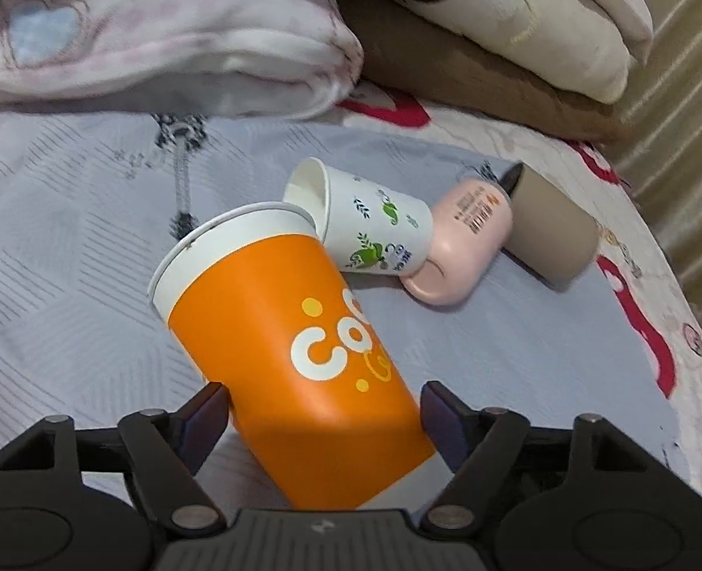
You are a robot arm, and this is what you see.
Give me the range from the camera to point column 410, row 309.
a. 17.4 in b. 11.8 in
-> b
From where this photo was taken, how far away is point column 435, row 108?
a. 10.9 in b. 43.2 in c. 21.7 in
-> c
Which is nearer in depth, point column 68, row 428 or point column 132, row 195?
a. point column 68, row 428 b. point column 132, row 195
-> a
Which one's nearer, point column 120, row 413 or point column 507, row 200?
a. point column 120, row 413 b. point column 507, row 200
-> a
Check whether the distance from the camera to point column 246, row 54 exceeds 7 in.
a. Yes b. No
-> a
